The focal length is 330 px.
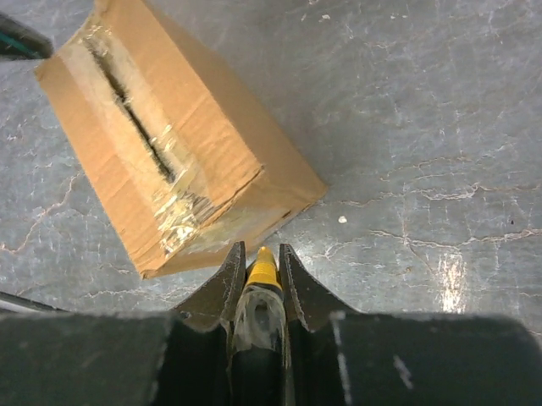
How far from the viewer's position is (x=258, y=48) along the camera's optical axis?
354mm

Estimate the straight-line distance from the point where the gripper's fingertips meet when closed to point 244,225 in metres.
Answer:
0.092

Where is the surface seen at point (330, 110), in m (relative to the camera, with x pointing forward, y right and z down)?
(0.318, 0.059, -0.090)

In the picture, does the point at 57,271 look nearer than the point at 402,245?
No

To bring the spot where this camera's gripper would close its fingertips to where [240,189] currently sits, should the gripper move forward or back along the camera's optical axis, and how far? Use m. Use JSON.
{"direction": "forward", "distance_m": 0.040}

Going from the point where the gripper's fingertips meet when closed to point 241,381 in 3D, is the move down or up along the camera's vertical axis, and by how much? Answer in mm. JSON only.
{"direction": "down", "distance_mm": 18}

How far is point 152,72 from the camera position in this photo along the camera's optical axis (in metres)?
0.224

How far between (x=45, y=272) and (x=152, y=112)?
351 millimetres

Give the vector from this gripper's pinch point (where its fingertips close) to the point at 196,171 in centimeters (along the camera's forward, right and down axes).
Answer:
(5.3, -4.2, -4.1)

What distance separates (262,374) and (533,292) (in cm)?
26.6

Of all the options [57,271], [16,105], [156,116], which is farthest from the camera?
[16,105]

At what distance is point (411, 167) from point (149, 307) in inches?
12.22

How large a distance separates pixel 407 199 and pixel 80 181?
0.398 m

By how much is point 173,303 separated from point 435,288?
0.262m

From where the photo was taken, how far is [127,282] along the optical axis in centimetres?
38.8

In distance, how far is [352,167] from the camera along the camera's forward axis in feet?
0.999

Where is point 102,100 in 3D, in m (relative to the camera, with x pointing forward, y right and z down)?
(0.239, -0.122, -0.075)

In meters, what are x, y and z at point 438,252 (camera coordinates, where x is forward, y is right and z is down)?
(0.272, 0.139, 0.040)

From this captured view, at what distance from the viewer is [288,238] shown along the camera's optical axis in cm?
32.0

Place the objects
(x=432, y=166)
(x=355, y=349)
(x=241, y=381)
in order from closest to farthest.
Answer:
(x=355, y=349)
(x=241, y=381)
(x=432, y=166)

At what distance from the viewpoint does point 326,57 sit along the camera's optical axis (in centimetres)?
32.5

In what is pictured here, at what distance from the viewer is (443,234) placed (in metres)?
0.271

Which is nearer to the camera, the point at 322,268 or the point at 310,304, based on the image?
the point at 310,304

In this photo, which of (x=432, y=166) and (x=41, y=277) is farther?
(x=41, y=277)

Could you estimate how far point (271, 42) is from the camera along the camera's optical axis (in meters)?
0.349

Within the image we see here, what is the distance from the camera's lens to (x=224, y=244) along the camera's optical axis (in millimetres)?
249

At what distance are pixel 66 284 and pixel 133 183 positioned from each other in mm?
292
